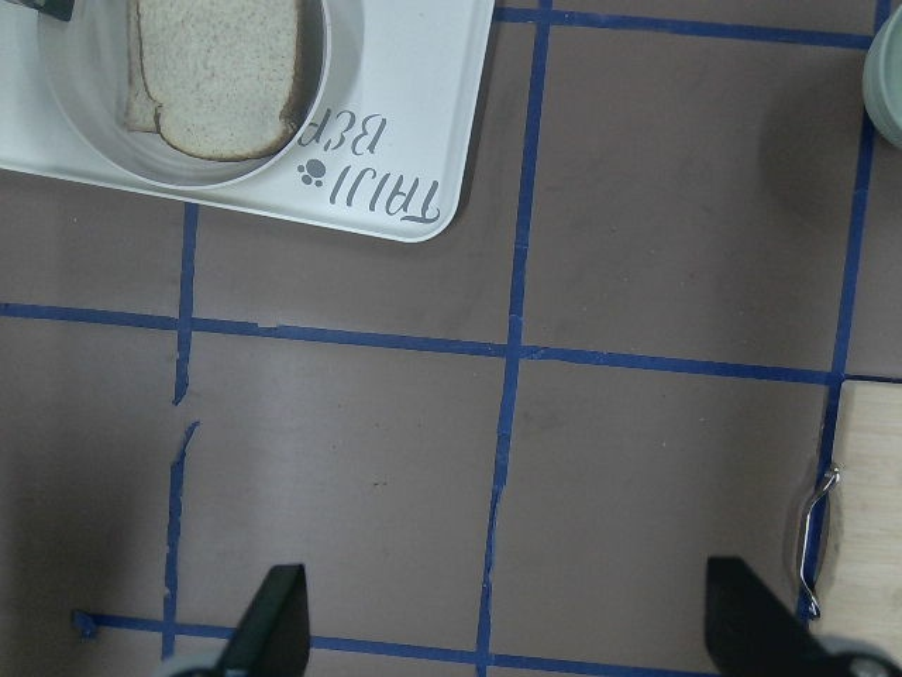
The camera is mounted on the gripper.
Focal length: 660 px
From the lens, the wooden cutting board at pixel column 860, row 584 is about 47.6 cm away.
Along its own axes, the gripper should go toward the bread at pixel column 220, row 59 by 17.4 cm to the left and 21.6 cm up.
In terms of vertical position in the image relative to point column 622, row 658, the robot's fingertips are further up.
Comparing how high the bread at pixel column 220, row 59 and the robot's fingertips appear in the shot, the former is higher.
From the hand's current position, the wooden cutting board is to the right.
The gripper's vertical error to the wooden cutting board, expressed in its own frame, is 15.6 cm down.
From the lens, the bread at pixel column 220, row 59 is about 45.1 cm away.
